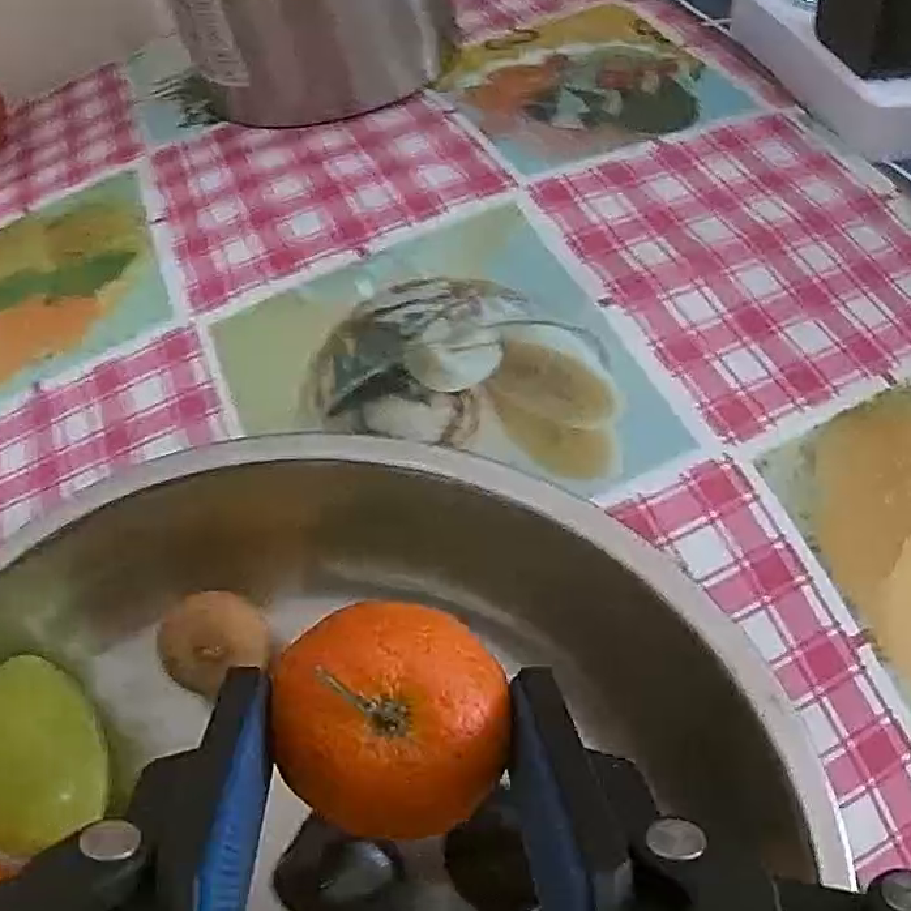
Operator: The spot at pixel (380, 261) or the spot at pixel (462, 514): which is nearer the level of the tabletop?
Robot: the spot at pixel (380, 261)
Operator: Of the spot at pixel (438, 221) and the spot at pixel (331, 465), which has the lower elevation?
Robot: the spot at pixel (438, 221)
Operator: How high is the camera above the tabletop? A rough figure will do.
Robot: approx. 0.18 meters
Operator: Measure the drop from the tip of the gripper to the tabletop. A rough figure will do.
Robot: approx. 0.06 meters
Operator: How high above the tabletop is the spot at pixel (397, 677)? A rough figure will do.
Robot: approx. 0.08 meters
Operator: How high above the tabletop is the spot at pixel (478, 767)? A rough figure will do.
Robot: approx. 0.07 meters
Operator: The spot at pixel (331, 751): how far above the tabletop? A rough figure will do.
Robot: approx. 0.07 meters
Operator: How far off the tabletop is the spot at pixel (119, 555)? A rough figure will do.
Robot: approx. 0.02 meters
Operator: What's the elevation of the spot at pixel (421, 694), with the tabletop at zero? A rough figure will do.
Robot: approx. 0.08 meters
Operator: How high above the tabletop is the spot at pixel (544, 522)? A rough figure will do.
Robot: approx. 0.03 meters
